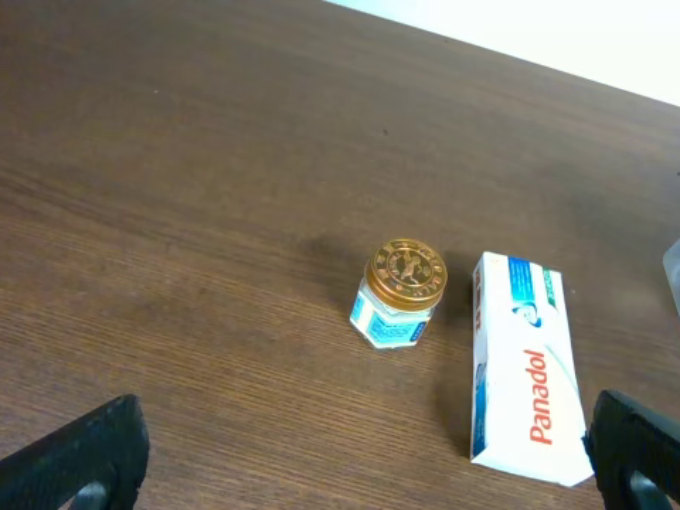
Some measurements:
**camera to the small gold-lidded jar at (404, 282) distance pls
1) 219 mm
2) 311 mm**
1

**In a straight line, how far is the white Panadol box at (527, 405) from the fingertips?
1) 285 mm
2) 147 mm**
2

**Should you shift left or right to be lined up with the small gold-lidded jar at (404, 282)?
1) right
2) left**
1

